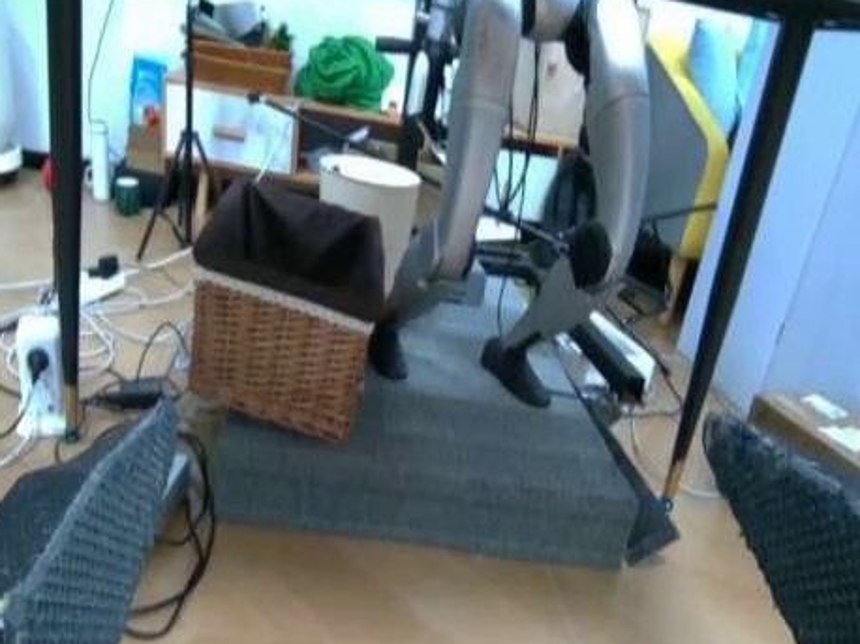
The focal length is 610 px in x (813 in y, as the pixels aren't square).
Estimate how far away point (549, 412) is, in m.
1.33
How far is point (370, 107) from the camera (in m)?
2.31
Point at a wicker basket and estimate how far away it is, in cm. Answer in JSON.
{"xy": [276, 357], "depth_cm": 103.7}
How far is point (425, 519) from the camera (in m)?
1.10
